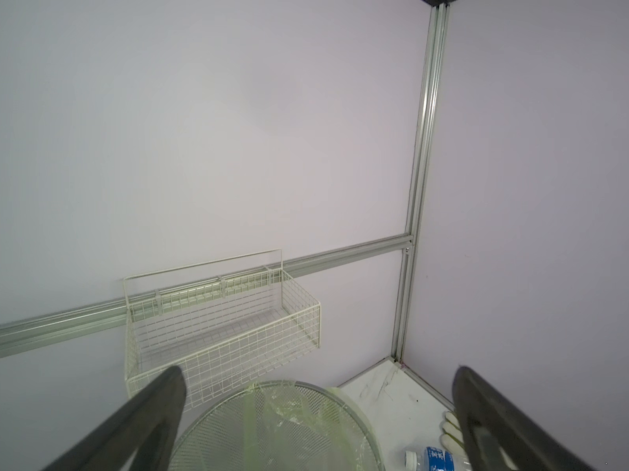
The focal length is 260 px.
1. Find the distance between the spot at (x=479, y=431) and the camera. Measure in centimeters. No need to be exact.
8 centimeters
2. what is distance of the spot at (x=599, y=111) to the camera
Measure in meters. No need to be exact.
0.45 meters
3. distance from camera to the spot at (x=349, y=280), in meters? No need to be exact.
0.71 meters
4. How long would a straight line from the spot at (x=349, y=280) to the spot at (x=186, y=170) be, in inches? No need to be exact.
18 inches
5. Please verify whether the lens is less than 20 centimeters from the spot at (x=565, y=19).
no
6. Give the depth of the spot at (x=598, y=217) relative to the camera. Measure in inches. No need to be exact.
18 inches
